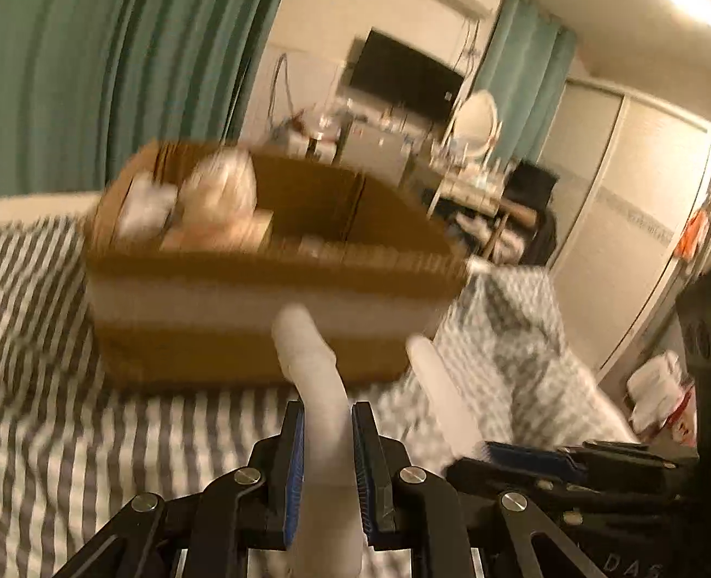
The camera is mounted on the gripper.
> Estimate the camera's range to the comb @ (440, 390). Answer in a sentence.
In this image, the depth of the comb @ (440, 390) is roughly 0.185m.
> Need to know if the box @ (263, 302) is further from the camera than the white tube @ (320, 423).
Yes
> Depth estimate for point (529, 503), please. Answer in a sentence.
Point (529, 503) sits 0.063m from the camera.
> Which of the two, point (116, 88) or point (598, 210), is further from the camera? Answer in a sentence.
Depth comparison of point (116, 88) and point (598, 210): the farther is point (598, 210).
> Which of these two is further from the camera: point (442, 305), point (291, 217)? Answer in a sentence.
Of point (442, 305) and point (291, 217), the more distant from the viewpoint is point (291, 217).
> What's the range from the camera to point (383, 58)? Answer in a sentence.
In this image, the depth of point (383, 58) is roughly 1.732m.
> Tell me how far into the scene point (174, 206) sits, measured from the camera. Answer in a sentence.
From where the picture was taken, point (174, 206) is about 0.235m away.
